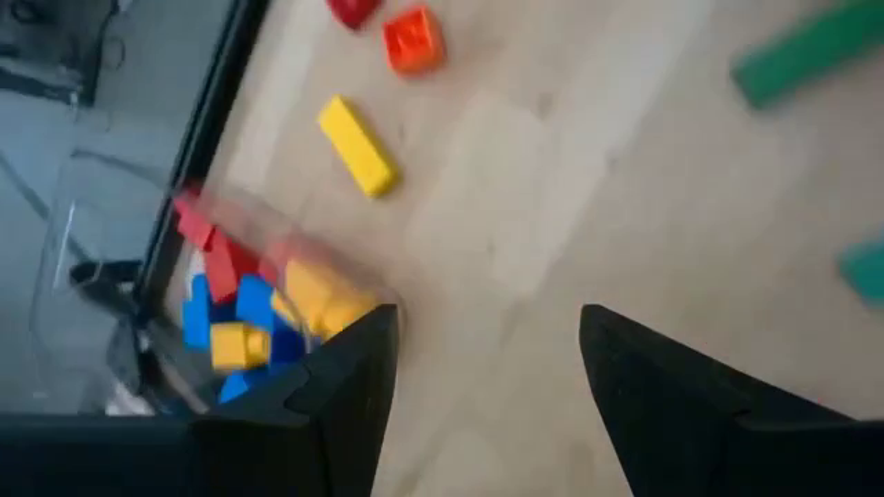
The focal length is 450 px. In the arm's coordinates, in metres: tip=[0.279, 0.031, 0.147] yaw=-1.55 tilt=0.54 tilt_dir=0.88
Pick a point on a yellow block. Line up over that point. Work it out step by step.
Yellow block: pixel (369, 163)
Going straight down, the gripper lands at: (580, 284)
Error right in the picture ≈ -0.133 m
Error up in the picture ≈ 0.078 m
Picture right, in the arm's axes = (cos(yaw), sin(yaw)) = (cos(-1.55), sin(-1.55)) = (0.021, -1.000)
Picture up, in the arm's axes = (-sin(yaw), cos(yaw)) = (1.000, 0.021)
Move = error right × picture right + error up × picture up = -0.133 × (0.021, -1.000) + 0.078 × (1.000, 0.021) = (0.075, 0.135) m
New position = tip + move = (0.279, 0.031) + (0.075, 0.135) = (0.354, 0.166) m
Length of the move = √(0.075² + 0.135²) = 0.154 m
Lined up before the move (within 0.02 m)? 0.154 ≥ 0.02, so no
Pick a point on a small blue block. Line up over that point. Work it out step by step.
Small blue block: pixel (256, 291)
Going straight down, the gripper lands at: (580, 284)
Error right in the picture ≈ -0.215 m
Error up in the picture ≈ -0.009 m
Picture right, in the arm's axes = (cos(yaw), sin(yaw)) = (cos(-1.55), sin(-1.55)) = (0.021, -1.000)
Picture up, in the arm's axes = (-sin(yaw), cos(yaw)) = (1.000, 0.021)
Move = error right × picture right + error up × picture up = -0.215 × (0.021, -1.000) + (-0.009) × (1.000, 0.021) = (-0.014, 0.215) m
New position = tip + move = (0.279, 0.031) + (-0.014, 0.215) = (0.265, 0.246) m
Length of the move = √((-0.014)² + 0.215²) = 0.215 m
Lined up before the move (within 0.02 m)? 0.215 ≥ 0.02, so no
